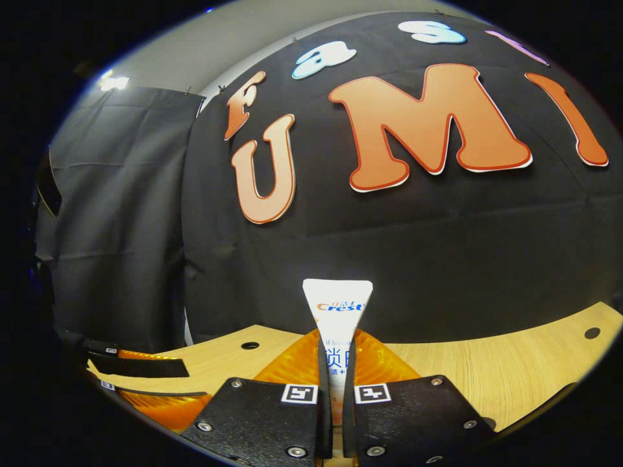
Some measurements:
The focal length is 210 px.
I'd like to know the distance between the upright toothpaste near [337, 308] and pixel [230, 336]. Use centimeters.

55.4

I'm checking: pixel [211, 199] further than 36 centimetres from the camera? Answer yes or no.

Yes

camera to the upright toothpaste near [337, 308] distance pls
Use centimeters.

13.4

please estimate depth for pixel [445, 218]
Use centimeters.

28.7

